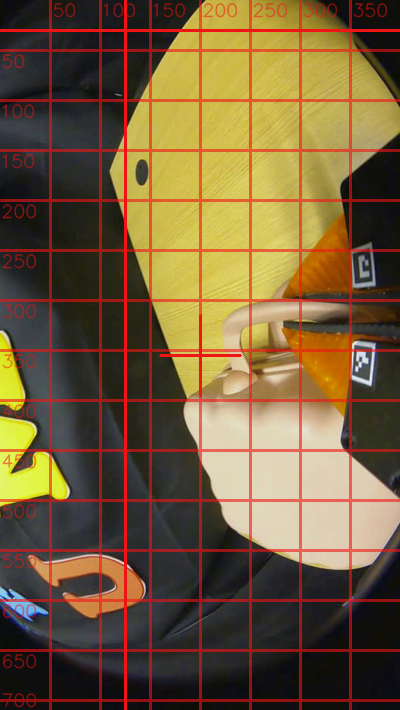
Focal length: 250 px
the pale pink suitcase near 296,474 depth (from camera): 12.6 cm.
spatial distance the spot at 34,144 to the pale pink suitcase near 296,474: 74.8 cm.
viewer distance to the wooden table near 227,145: 21.0 cm.
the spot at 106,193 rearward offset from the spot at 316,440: 30.1 cm.
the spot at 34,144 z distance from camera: 26.1 cm.
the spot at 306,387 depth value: 12.8 cm.
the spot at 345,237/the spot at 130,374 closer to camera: The spot at 345,237.
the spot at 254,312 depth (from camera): 13.1 cm.
